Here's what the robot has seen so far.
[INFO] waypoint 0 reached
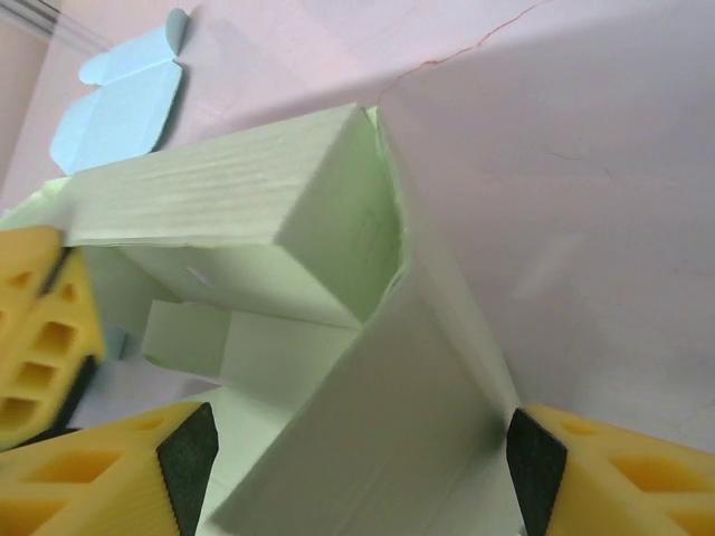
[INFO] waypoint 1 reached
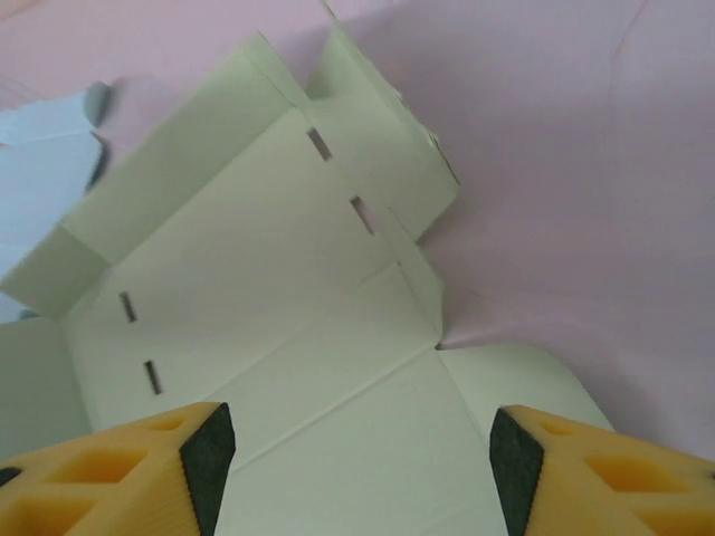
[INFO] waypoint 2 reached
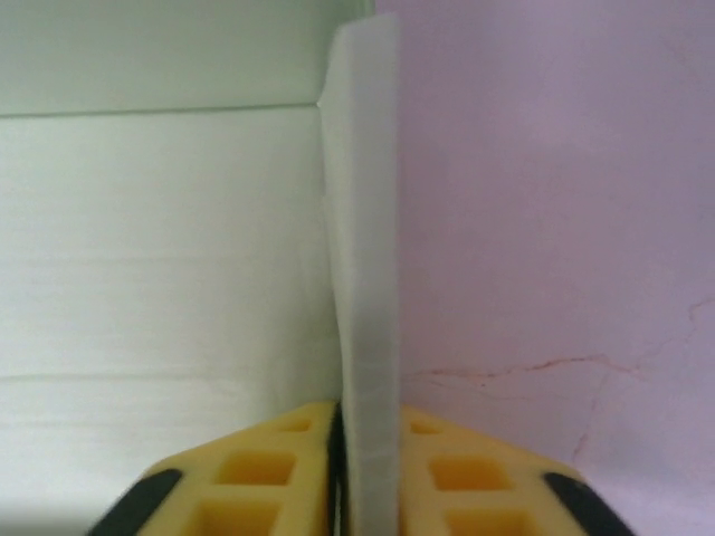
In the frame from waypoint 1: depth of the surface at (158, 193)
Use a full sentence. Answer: Looking through the camera, the surface at (158, 193) is about 26.0 centimetres away.
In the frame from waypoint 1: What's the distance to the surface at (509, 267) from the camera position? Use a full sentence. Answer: Along the camera's viewing axis, the surface at (509, 267) is 16.5 centimetres out.
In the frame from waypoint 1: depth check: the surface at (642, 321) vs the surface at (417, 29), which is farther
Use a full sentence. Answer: Between the surface at (642, 321) and the surface at (417, 29), the one lying at greater depth is the surface at (417, 29).
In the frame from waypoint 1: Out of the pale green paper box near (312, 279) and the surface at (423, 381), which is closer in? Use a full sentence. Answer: Of the surface at (423, 381) and the pale green paper box near (312, 279), the one nearer the lens is the surface at (423, 381).
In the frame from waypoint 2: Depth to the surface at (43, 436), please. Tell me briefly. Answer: The surface at (43, 436) sits 9.6 centimetres from the camera.
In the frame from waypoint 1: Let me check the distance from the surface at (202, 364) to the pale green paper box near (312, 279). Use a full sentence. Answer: The surface at (202, 364) and the pale green paper box near (312, 279) are 7.5 centimetres apart.
